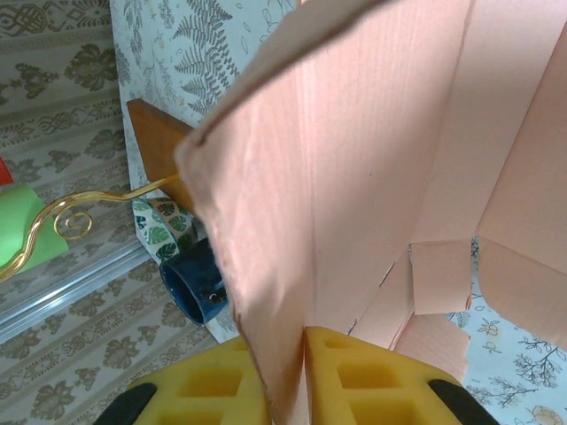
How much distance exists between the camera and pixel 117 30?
1.319 feet

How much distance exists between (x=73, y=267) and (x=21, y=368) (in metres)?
0.206

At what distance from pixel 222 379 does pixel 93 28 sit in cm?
47.6

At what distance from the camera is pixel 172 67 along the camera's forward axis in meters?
0.354

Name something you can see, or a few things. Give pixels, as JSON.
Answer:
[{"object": "wide cardboard panel", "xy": [292, 221]}]

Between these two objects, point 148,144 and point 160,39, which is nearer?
point 160,39

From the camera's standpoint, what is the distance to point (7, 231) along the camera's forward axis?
0.319m

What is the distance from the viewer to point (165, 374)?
0.067m

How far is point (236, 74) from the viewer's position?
28.8cm

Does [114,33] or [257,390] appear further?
[114,33]

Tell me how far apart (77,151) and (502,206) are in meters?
0.565

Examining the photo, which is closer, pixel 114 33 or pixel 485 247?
pixel 485 247

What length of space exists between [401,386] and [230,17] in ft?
0.912

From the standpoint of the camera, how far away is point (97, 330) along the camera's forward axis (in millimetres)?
740

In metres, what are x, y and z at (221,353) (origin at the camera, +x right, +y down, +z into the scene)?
(-0.014, 0.031, 0.075)

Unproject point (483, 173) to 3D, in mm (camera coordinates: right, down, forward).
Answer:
(96, -19, 168)

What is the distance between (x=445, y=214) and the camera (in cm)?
18.2

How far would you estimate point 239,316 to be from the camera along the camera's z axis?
59 mm
